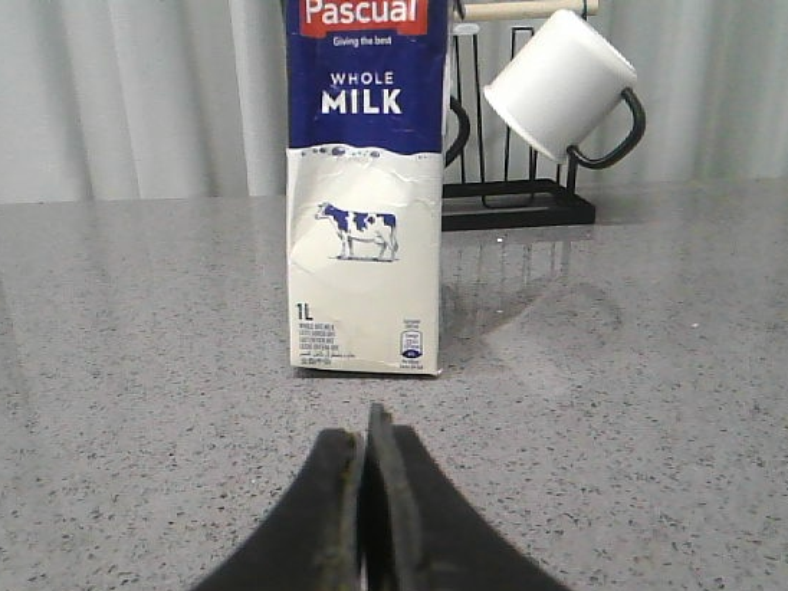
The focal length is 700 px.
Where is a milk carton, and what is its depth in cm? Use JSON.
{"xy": [365, 58], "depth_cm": 30.0}
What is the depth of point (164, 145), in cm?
76.6
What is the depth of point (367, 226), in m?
0.323
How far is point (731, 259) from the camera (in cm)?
50.4
